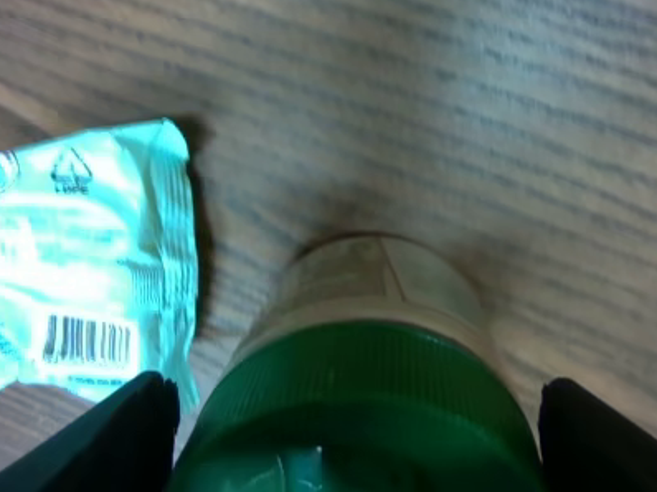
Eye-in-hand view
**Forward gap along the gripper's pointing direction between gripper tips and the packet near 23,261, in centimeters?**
4.6 centimeters

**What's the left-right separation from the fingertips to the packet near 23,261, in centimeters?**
left: 8.9 centimeters

